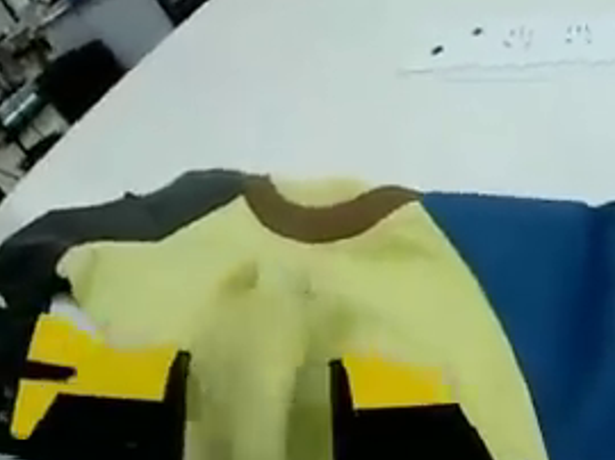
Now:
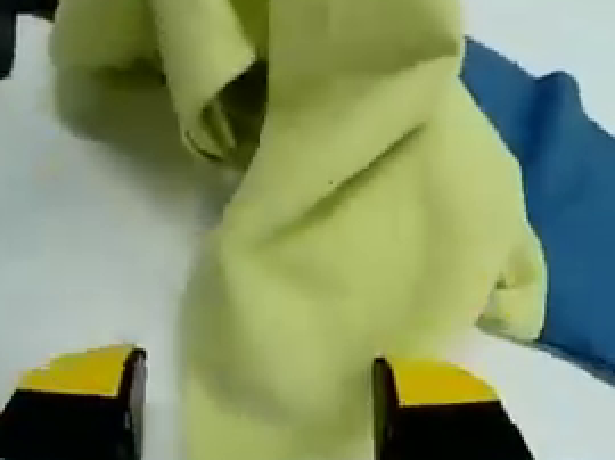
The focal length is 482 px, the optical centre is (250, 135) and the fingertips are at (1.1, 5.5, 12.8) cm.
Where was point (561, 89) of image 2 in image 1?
out of view
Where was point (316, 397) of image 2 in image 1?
out of view
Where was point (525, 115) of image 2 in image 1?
[575, 295]
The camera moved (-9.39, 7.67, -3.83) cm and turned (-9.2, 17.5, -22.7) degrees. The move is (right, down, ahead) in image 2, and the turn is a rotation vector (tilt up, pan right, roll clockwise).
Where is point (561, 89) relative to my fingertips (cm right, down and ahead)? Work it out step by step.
Match in image 1: out of view, so can't triangulate
Depth by eye ≈ 21.6 cm
Right of the camera ≈ 16.4 cm
Down from the camera ≈ -2.4 cm
Offset = (right, down, depth) − fingertips = (16.4, -2.4, 21.6) − (1.1, 5.5, 12.8) = (15.3, -7.9, 8.8) cm
Would the fingertips close on that exact spot? no
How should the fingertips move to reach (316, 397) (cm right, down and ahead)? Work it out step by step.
Match in image 1: out of view, so can't triangulate
Depth by eye ≈ 12.0 cm
Right of the camera ≈ 1.8 cm
Down from the camera ≈ 7.3 cm
Offset = (right, down, depth) − fingertips = (1.8, 7.3, 12.0) − (1.1, 5.5, 12.8) = (0.7, 1.8, -0.8) cm
Would the fingertips close on that exact spot? no
